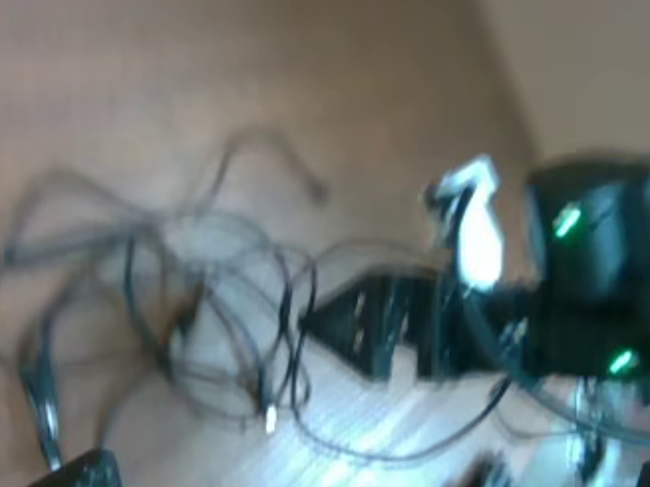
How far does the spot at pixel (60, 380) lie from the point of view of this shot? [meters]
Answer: In camera coordinates, the spot at pixel (60, 380) has a depth of 0.402 meters.
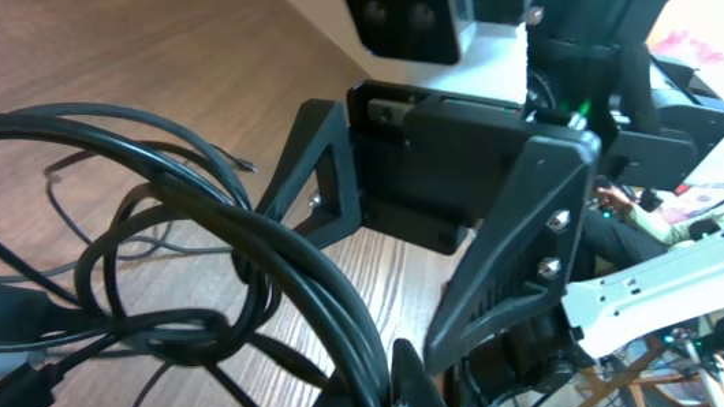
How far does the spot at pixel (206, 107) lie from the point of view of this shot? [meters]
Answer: In camera coordinates, the spot at pixel (206, 107) has a depth of 0.518 meters.
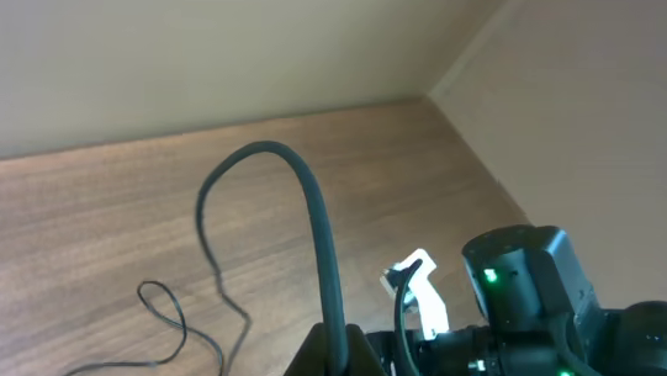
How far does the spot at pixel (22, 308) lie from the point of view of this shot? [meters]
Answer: In camera coordinates, the spot at pixel (22, 308) has a depth of 0.404 meters.
